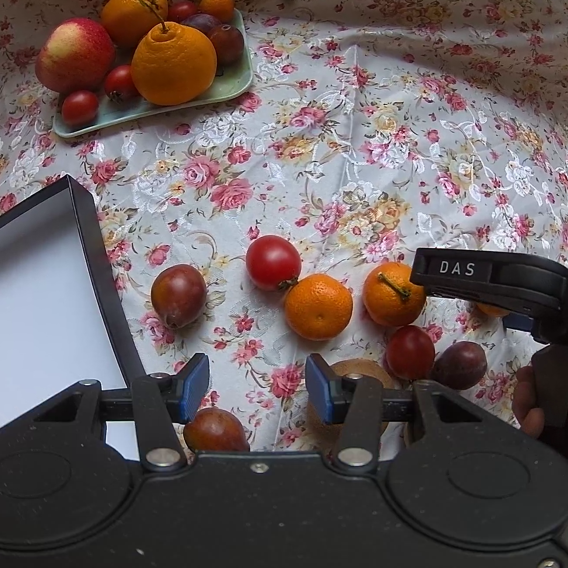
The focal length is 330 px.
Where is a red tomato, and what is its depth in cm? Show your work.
Pixel: (273, 261)
Edge pixels: (246, 266), (301, 258)
Size in pixels = √((301 − 246)² + (266 − 258)²) = 56 px
Physical size ≈ 3.3 cm
Depth = focal length × physical size ÷ size in pixels = 330 × 3.3 ÷ 56 = 19.4 cm
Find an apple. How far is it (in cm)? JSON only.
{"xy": [76, 58], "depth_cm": 18.3}
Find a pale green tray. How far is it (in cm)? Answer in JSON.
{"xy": [234, 79], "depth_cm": 23.7}
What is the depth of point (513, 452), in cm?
4.9
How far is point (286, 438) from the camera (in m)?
0.198
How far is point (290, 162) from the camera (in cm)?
22.6
